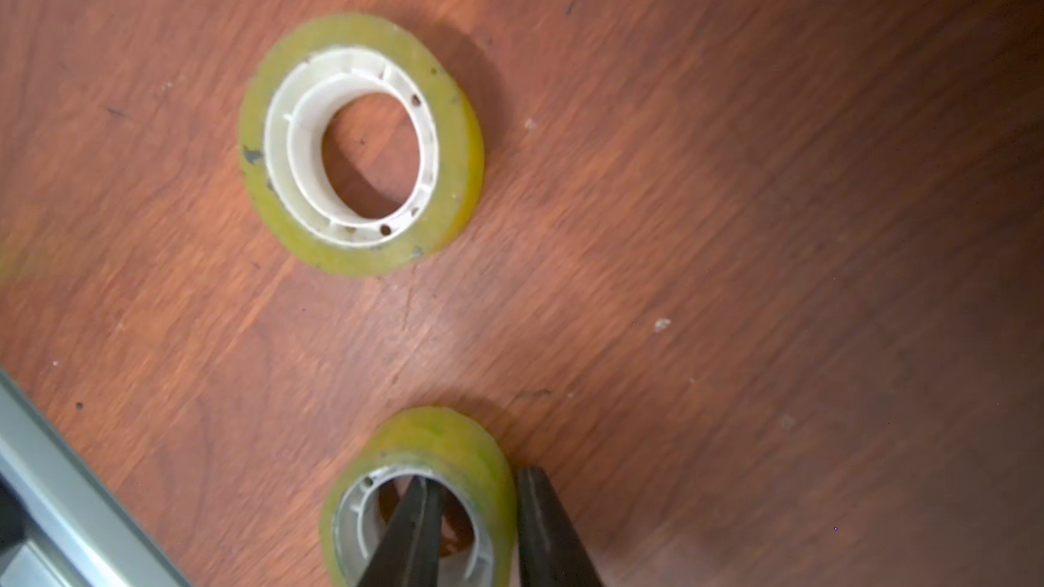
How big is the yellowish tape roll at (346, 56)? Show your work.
Actual span ≈ 4.6 cm
Opposite edges: (299, 28), (415, 260)
Span in the image = √((415 - 299)² + (260 - 28)²) = 259 px
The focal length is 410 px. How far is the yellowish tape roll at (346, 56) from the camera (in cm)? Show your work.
Distance from the camera = focal length × actual span / span in the image = 410 × 4.6 / 259 = 7.3 cm
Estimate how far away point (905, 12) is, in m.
0.074
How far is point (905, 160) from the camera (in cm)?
7.7
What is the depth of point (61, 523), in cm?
12.3
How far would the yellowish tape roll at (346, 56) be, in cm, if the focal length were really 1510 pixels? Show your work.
Distance from the camera = focal length × actual span / span in the image = 1510 × 4.6 / 259 = 26.8 cm
